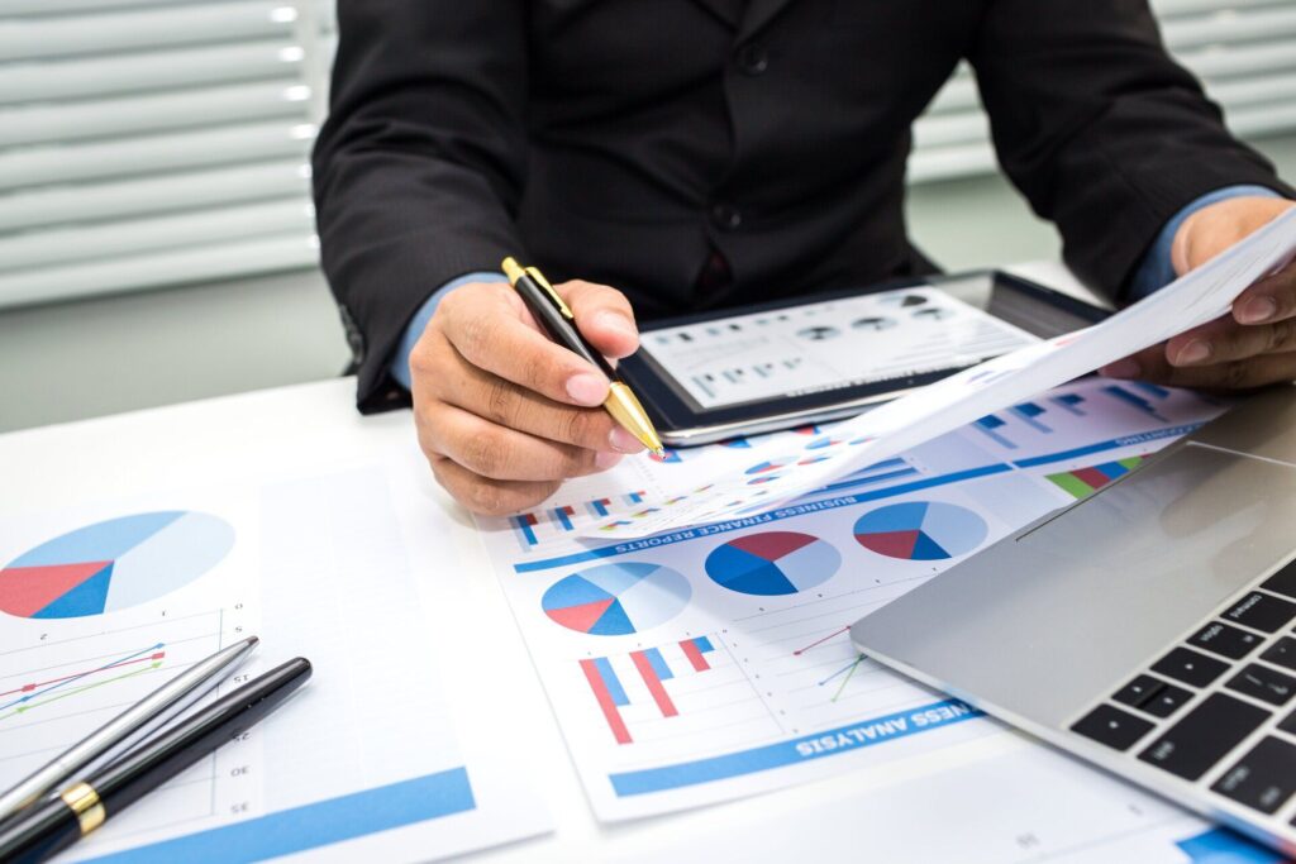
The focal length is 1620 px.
the paper document at (790,596) or the laptop key at (1204,736) farther away ... the paper document
the surface at (487,631) or the surface at (695,10) farther away ... the surface at (695,10)
the shirt cuff at (1166,240) or the surface at (282,710) farther away ... the shirt cuff at (1166,240)
the tablet at (833,353) or the surface at (940,604) farther away ... the tablet at (833,353)
direct distance the shirt cuff at (1166,240)–the tablet at (833,353) ... 0.20 m
